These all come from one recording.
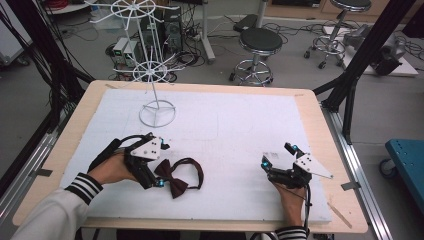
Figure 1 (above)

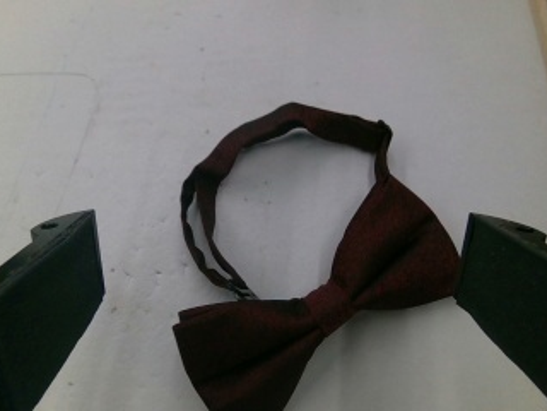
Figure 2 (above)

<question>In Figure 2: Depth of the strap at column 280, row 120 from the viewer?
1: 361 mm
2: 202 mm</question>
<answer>2: 202 mm</answer>
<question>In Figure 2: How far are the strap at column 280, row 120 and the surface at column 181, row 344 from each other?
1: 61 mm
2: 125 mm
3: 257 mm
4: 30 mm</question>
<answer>2: 125 mm</answer>
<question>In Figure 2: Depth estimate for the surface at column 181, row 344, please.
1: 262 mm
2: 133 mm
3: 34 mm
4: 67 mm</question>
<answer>2: 133 mm</answer>
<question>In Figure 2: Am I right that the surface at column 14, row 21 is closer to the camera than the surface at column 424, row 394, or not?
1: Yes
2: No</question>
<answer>2: No</answer>
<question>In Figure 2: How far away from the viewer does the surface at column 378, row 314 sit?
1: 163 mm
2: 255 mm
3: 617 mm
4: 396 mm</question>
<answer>1: 163 mm</answer>
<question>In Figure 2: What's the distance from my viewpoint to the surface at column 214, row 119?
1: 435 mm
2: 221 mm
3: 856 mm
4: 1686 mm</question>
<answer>2: 221 mm</answer>
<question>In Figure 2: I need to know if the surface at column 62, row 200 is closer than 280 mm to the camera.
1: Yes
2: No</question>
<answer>1: Yes</answer>
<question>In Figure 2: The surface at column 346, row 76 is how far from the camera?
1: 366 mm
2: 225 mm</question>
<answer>2: 225 mm</answer>
